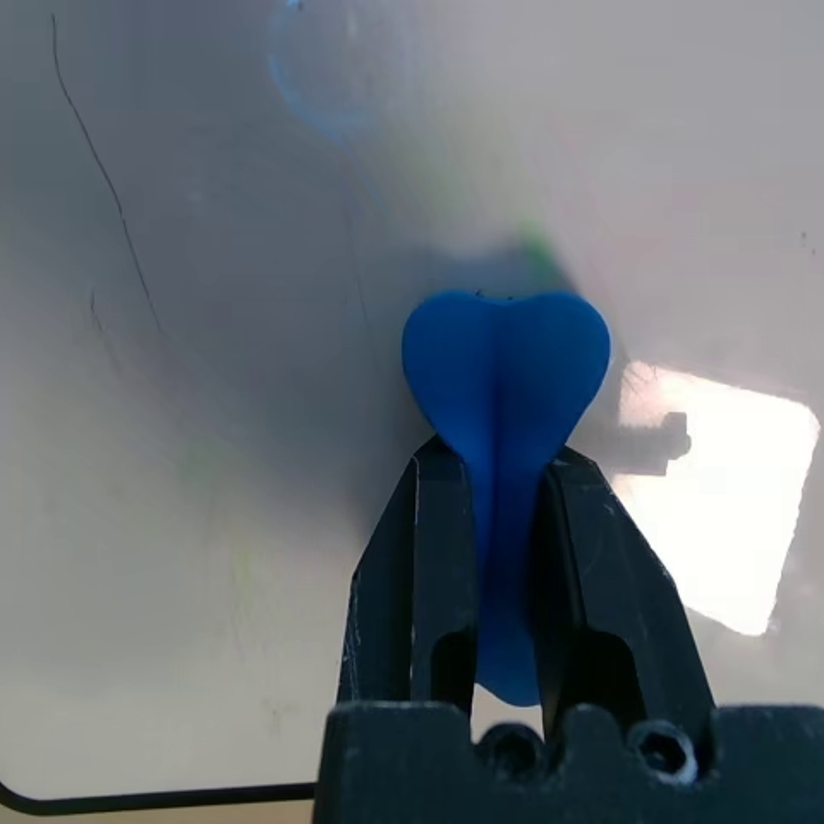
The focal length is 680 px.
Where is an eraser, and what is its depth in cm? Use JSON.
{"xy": [503, 387], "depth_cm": 10.6}
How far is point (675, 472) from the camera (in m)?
0.134
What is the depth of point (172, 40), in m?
0.107
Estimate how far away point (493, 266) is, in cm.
11.9
